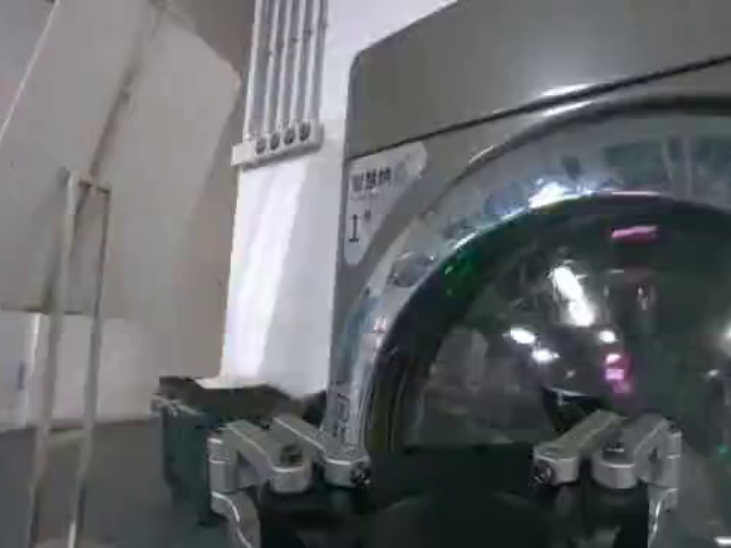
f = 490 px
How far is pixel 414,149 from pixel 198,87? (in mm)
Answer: 1181 millimetres
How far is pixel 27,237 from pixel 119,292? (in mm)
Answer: 255 millimetres
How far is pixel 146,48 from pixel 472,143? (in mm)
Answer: 1211 millimetres
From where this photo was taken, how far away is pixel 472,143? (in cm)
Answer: 49.7 centimetres
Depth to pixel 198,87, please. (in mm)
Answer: 1514 millimetres
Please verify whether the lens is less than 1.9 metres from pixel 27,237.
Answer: yep
